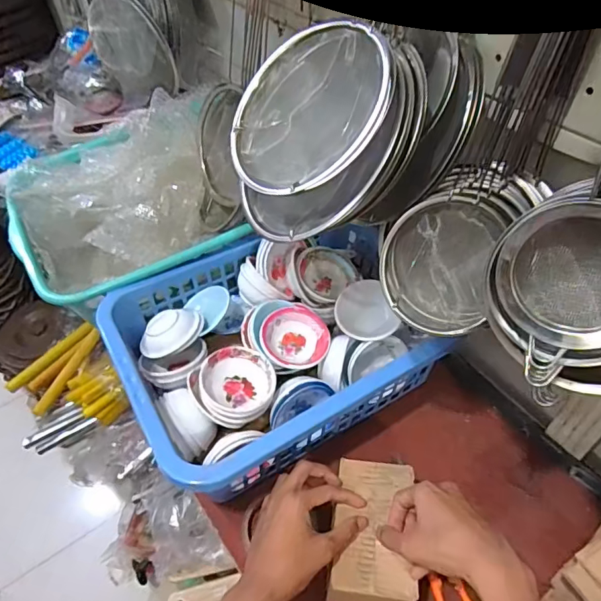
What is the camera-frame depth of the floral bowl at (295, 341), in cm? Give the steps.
Edge pixels: (259, 337), (330, 337)
Actual size parallel to the image plane ≈ 9.3 cm
Size in pixels = 330 - 259 = 71 px
Focal length ≈ 480 px
Distance from the camera = focal length × actual size / size in pixels = 480 × 9.3 / 71 = 62.9 cm
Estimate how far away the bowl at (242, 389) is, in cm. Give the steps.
Edge pixels: (198, 383), (276, 383)
Actual size parallel to the image plane ≈ 9.6 cm
Size in pixels = 276 - 198 = 78 px
Distance from the camera = focal length × actual size / size in pixels = 480 × 9.6 / 78 = 59.1 cm
